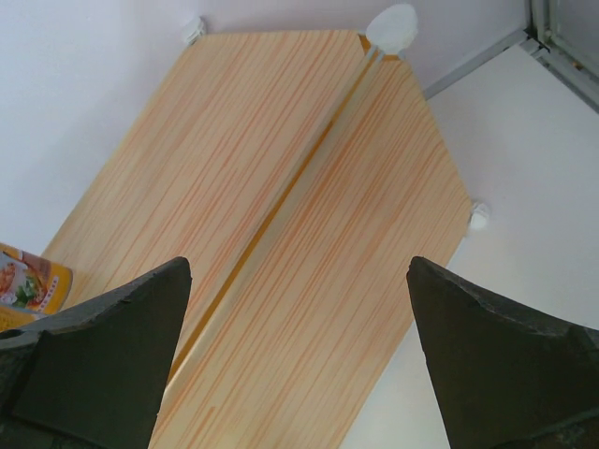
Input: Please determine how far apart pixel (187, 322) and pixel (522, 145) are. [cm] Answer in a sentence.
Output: Taking depth into account, pixel (187, 322) and pixel (522, 145) are 48.1 cm apart.
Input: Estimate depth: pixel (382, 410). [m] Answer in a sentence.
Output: From where the picture was taken, pixel (382, 410) is about 0.452 m away.
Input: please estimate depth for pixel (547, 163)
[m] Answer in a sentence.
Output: The camera sees pixel (547, 163) at a depth of 0.463 m.
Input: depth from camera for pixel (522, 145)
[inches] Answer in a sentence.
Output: Measured from the camera, pixel (522, 145) is 19.3 in away.
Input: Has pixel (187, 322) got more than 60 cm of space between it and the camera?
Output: No.
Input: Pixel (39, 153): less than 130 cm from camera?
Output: Yes.
